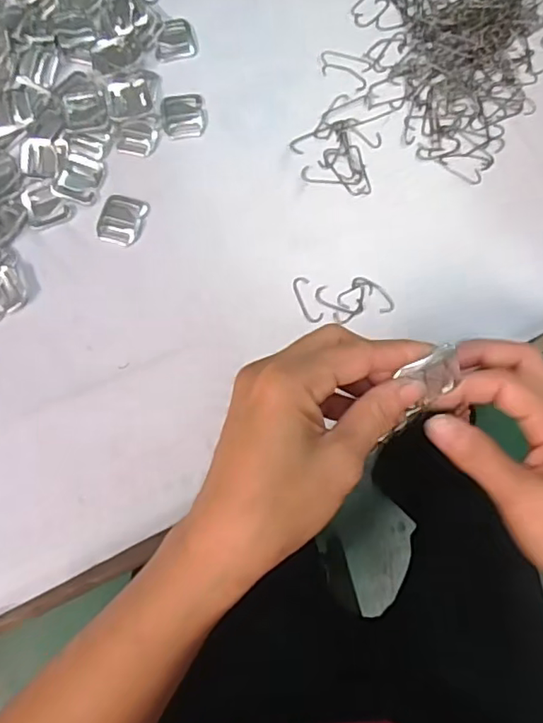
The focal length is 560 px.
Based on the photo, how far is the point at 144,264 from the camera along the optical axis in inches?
15.67

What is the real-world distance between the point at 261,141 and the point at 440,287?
168 millimetres

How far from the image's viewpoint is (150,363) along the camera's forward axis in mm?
388

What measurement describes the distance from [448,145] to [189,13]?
227 millimetres

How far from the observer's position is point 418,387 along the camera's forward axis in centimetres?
25.4

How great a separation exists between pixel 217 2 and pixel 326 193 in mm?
188

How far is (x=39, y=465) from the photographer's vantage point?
37.4 cm

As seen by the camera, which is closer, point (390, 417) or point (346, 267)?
point (390, 417)

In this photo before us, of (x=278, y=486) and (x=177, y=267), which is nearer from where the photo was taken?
(x=278, y=486)

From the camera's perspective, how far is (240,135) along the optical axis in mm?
410

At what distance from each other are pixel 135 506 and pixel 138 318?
0.124 m

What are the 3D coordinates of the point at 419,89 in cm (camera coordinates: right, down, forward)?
(11.1, -20.5, 41.0)

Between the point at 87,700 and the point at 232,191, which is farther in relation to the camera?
the point at 232,191

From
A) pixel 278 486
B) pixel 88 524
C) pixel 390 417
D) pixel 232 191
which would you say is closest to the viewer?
pixel 278 486

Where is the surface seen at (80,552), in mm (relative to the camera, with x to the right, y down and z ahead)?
(-117, 118, 362)

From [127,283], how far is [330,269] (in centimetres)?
14.1

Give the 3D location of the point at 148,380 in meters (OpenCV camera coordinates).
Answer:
(-0.082, 0.012, 0.385)

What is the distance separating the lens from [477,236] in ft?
1.275

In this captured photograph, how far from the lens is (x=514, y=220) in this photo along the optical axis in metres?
0.391

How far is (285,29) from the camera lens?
1.406 feet

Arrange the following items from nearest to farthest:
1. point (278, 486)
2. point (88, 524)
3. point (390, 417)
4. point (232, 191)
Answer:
point (278, 486) < point (390, 417) < point (88, 524) < point (232, 191)

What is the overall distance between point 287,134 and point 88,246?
16.5 cm

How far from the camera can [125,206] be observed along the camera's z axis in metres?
0.403
